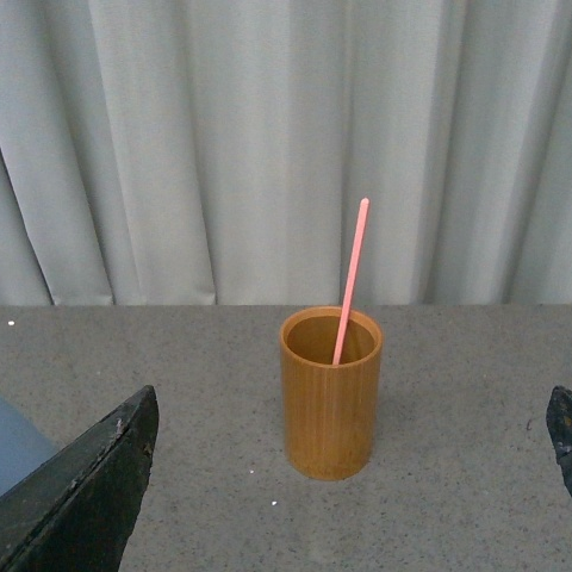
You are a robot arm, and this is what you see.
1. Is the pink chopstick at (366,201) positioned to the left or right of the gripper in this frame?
right
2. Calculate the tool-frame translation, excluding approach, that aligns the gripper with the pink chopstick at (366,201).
right by 4.2 cm / down by 6.3 cm
